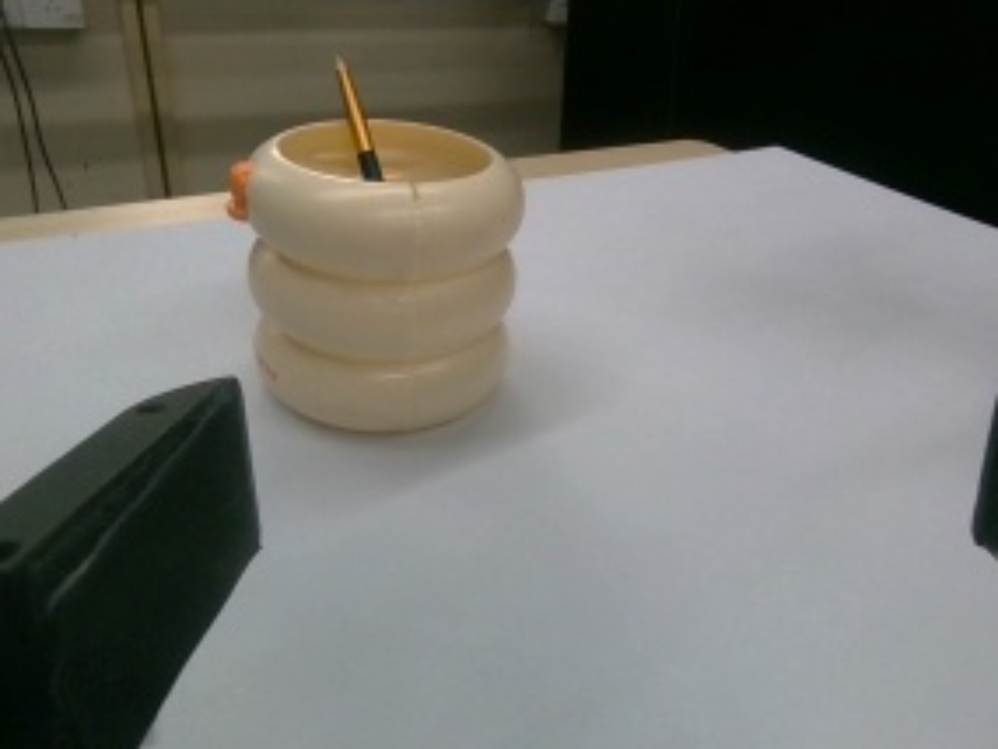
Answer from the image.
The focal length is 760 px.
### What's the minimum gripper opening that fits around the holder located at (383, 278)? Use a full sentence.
The span of the holder located at (383, 278) from edge to edge is 9.6 cm.

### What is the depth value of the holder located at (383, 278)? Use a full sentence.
The holder located at (383, 278) is at a depth of 25.5 cm.

